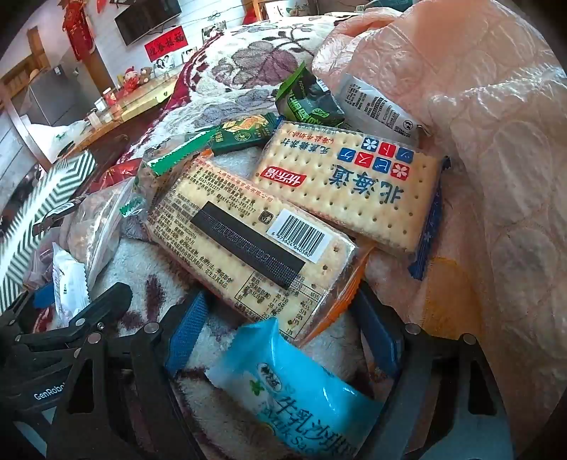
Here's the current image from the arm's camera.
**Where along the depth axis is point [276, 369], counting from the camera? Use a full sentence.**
The estimated depth of point [276, 369] from the camera is 6.1 centimetres.

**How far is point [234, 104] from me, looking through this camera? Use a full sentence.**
In this image, the depth of point [234, 104] is roughly 25.9 centimetres.

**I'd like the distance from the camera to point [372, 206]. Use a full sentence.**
Point [372, 206] lies at roughly 9.7 centimetres from the camera.

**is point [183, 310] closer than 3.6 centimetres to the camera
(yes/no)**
No

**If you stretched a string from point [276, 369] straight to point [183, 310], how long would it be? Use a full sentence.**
The direct distance between point [276, 369] and point [183, 310] works out to 4.8 centimetres.

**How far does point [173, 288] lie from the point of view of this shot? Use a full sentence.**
The camera is separated from point [173, 288] by 11.5 centimetres.

